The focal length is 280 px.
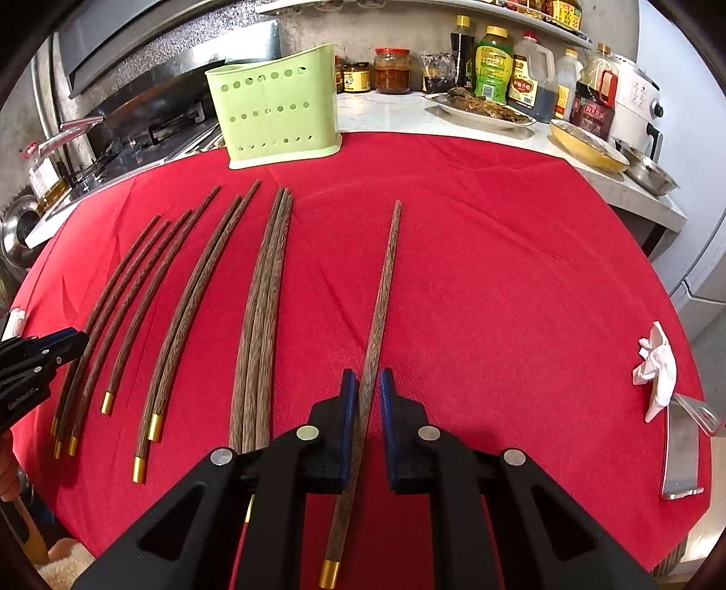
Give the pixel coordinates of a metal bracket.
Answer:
[681, 449]

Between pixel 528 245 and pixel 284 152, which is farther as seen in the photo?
pixel 284 152

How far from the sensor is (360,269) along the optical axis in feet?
0.58

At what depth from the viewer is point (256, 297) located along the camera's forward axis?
0.16m

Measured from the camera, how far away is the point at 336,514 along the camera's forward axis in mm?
95

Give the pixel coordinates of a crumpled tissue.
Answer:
(658, 368)

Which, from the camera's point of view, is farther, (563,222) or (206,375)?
(563,222)

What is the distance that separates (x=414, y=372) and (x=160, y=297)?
7.37 inches

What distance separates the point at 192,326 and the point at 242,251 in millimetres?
69

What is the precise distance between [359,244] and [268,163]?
192mm

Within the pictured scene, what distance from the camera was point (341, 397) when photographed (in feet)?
0.32

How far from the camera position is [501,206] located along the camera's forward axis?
0.22 metres

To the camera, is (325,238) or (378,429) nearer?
(378,429)

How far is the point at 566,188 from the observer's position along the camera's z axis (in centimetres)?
25.2

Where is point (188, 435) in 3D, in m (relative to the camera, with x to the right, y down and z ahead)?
(-0.094, 0.066, 0.114)

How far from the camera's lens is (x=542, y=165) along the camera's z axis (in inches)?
11.21

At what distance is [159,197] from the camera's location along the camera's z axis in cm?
27.0

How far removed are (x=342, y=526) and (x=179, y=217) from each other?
0.30 meters

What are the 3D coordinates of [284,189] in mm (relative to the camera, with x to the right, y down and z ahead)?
(-76, -113, 235)
